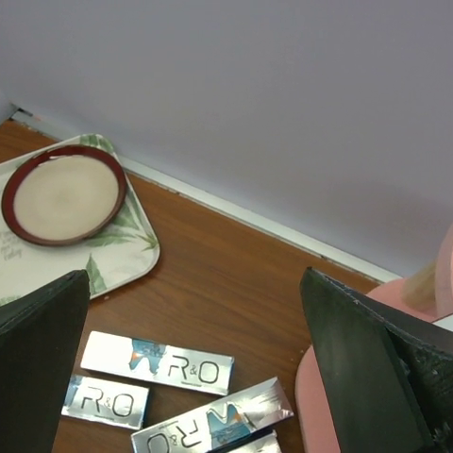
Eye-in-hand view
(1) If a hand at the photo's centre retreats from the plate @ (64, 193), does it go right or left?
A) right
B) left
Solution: A) right
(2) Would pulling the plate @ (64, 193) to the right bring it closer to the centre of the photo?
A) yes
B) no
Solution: A) yes
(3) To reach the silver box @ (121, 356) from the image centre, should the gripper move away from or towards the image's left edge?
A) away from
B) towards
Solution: B) towards
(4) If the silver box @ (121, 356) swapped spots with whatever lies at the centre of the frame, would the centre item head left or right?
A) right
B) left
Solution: B) left
